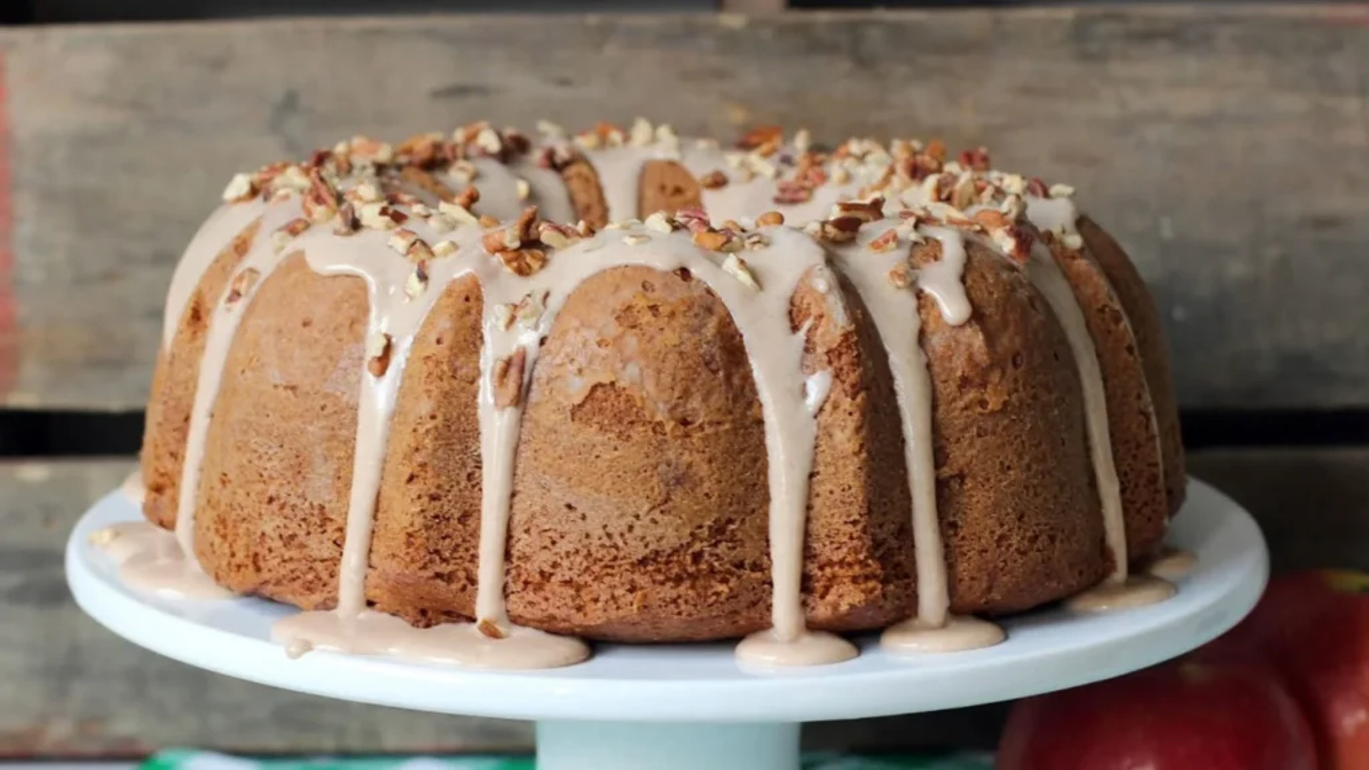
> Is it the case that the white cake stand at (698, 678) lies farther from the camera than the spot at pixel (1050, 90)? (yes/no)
No.
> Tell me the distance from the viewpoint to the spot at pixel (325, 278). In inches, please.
Around 23 in.
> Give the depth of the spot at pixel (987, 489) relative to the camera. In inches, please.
Around 22 in.
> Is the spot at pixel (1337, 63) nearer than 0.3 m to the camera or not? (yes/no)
No.
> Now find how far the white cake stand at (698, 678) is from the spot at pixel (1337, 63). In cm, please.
Around 39 cm.
